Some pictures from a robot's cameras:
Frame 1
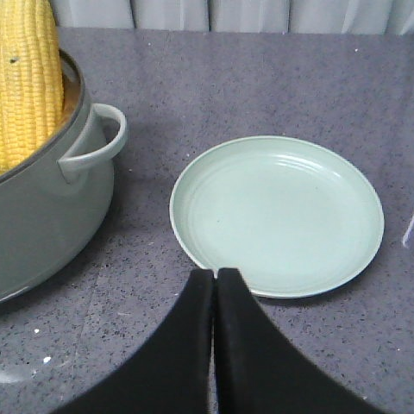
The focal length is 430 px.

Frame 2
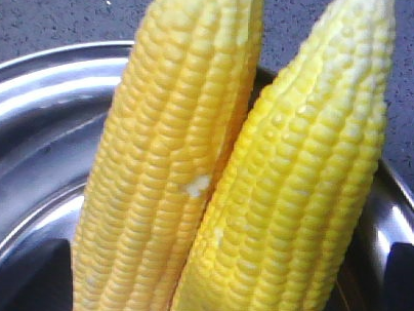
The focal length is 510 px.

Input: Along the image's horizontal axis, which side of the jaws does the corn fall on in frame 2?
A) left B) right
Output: B) right
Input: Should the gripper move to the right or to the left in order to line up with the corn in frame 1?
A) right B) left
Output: B) left
